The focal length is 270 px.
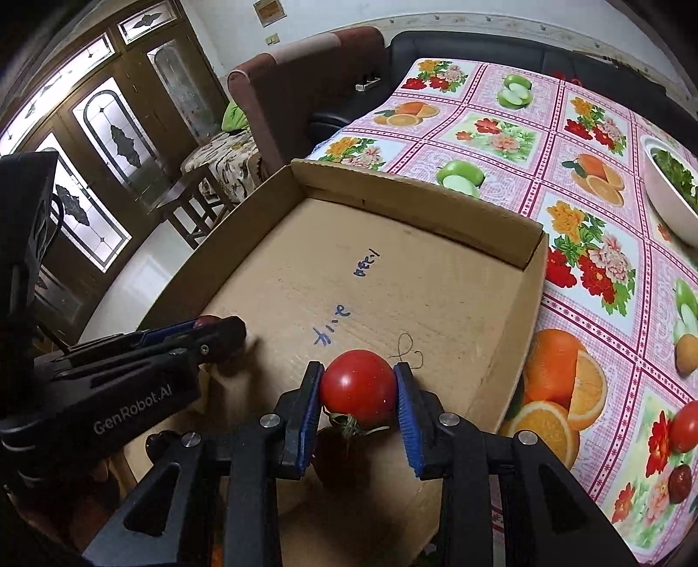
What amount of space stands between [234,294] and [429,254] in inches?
5.58

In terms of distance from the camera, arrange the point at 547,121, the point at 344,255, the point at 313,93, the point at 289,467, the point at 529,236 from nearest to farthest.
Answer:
1. the point at 289,467
2. the point at 529,236
3. the point at 344,255
4. the point at 547,121
5. the point at 313,93

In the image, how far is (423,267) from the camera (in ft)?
0.534

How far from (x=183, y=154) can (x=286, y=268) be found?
307.2 cm

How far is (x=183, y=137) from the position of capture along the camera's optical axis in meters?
2.020

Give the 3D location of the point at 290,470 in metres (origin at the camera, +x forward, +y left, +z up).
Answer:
(0.061, 0.018, -0.046)

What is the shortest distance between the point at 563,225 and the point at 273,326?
0.741ft

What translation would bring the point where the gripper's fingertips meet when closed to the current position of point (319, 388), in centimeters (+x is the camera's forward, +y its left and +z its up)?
(-2.7, 1.6, 0.1)

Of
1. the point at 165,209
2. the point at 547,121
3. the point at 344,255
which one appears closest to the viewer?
the point at 344,255

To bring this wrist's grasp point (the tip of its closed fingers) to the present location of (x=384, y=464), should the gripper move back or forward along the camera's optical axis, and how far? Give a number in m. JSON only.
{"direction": "back", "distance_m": 0.019}

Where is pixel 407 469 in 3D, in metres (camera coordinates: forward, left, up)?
(0.107, -0.024, -0.079)

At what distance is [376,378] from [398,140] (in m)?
0.257

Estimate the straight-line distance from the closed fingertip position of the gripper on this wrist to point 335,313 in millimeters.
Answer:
43

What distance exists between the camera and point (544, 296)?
0.137 meters

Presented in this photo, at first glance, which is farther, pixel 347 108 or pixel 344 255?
pixel 347 108

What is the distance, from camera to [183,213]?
75.74 inches

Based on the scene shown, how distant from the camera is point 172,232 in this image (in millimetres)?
1996

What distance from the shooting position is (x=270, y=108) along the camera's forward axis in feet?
2.966

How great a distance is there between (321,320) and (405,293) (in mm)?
52

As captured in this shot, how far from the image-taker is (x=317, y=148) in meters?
0.293

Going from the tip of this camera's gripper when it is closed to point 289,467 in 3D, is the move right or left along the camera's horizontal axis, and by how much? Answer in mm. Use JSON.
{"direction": "left", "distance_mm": 19}

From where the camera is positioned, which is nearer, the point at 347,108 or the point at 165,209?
the point at 347,108

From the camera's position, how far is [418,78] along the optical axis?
0.301 m

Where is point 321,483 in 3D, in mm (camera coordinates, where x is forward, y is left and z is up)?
(109, 17, -91)

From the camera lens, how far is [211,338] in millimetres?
120

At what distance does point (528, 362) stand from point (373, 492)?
0.342ft

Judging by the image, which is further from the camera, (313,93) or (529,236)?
(313,93)
